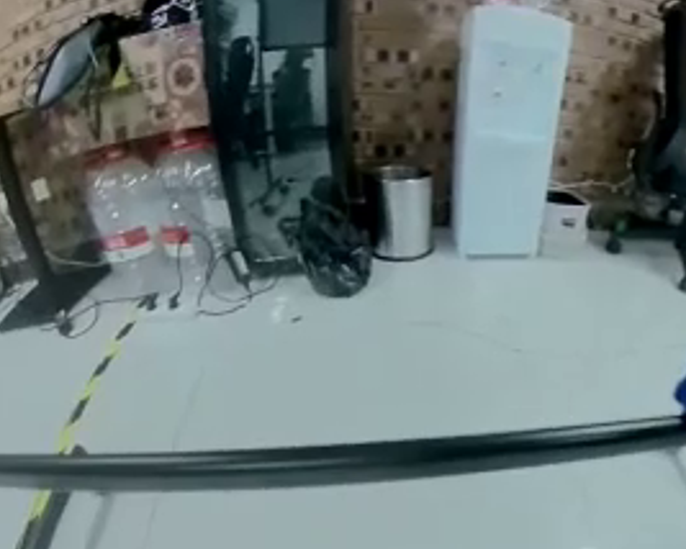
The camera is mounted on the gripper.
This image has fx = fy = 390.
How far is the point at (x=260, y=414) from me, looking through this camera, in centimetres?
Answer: 78.9 centimetres from the camera.
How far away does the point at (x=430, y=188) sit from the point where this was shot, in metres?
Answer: The point at (x=430, y=188) sits about 1.297 metres away.
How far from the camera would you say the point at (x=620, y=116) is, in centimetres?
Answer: Its depth is about 131.9 centimetres.
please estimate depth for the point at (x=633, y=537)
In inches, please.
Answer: Maybe 14.6 inches.
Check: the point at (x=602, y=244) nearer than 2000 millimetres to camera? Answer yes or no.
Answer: Yes.
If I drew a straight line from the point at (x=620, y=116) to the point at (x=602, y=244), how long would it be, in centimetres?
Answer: Around 54.7 centimetres.
